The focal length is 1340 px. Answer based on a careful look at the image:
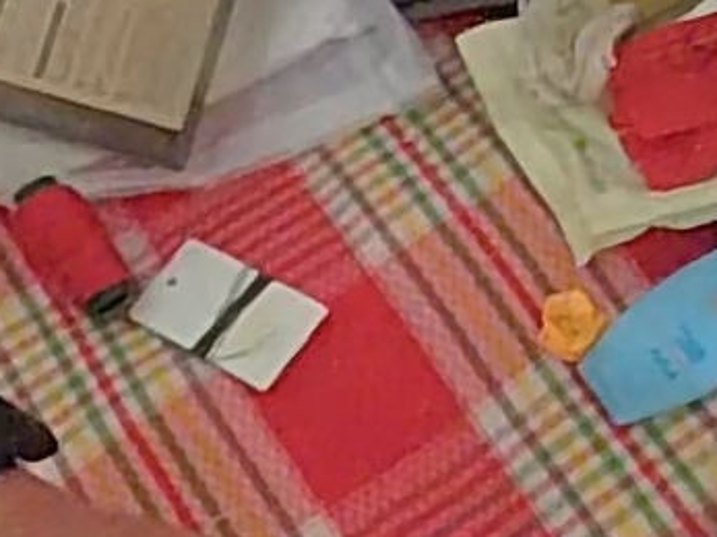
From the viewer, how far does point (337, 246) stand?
0.54 meters

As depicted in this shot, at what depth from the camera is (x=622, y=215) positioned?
0.51 metres

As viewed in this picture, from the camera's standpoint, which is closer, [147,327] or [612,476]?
[612,476]

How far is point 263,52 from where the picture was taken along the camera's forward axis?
572 millimetres

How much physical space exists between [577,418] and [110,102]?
0.703ft

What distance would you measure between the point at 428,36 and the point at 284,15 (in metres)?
0.06

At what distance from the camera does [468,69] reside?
54.6 cm

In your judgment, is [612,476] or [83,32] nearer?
[612,476]

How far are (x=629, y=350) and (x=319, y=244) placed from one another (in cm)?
13.2

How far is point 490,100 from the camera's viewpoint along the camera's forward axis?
54.0cm

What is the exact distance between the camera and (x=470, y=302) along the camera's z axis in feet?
1.70

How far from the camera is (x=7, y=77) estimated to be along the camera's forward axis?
530 millimetres

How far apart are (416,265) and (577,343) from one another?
7.2cm

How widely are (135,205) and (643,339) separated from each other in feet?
0.70

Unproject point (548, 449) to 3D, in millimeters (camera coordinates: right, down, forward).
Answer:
(71, 67, 492)

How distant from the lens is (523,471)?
49.2 cm

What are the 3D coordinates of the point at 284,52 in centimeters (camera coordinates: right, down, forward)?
(-3.0, -8.9, 57.0)

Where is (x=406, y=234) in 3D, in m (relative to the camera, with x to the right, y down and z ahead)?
(0.019, -0.013, 0.536)

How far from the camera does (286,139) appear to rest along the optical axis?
1.843 ft

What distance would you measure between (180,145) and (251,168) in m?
0.03

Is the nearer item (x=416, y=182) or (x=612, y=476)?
(x=612, y=476)
